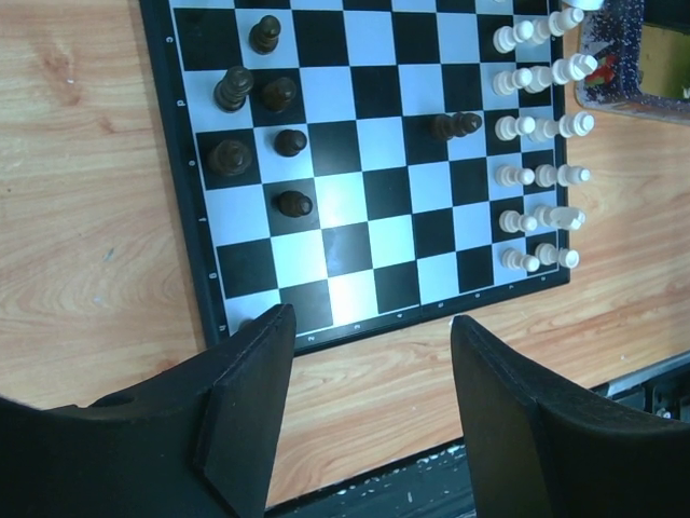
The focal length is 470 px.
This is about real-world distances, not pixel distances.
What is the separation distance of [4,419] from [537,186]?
0.357 meters

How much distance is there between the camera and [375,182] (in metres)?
0.298

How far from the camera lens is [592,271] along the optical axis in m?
0.399

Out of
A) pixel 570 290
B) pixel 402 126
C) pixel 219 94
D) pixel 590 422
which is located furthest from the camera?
pixel 570 290

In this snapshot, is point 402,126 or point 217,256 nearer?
point 217,256

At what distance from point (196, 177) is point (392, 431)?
22.8 cm

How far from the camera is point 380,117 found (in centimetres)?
29.3

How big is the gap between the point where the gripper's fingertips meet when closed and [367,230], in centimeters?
15.7

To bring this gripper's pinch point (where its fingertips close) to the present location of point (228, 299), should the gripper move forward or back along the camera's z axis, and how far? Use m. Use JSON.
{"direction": "forward", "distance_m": 0.127}

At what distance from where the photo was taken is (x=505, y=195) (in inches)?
13.20

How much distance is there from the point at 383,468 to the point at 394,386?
66 mm

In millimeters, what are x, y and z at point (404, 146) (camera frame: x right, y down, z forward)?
(39, -73, 302)

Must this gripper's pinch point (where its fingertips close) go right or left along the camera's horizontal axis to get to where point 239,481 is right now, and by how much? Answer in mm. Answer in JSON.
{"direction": "left", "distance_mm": 29}

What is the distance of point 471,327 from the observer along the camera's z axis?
0.402 ft

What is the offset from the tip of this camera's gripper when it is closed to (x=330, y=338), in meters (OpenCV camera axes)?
(-0.018, 0.031, 0.154)

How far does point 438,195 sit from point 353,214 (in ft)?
0.209

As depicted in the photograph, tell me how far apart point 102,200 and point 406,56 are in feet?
0.652

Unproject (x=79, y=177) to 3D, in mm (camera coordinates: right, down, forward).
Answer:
(-141, -43, 255)

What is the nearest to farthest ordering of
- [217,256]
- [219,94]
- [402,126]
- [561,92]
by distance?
[219,94] < [217,256] < [402,126] < [561,92]

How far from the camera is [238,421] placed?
0.299 feet

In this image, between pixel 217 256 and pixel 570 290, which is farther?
pixel 570 290

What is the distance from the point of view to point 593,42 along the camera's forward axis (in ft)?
1.144

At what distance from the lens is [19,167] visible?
0.805 ft

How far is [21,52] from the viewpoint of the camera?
0.239 m

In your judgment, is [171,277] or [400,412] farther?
[400,412]

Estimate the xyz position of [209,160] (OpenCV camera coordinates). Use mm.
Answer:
(-73, -53, 258)

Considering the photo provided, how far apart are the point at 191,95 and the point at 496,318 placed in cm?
27.1
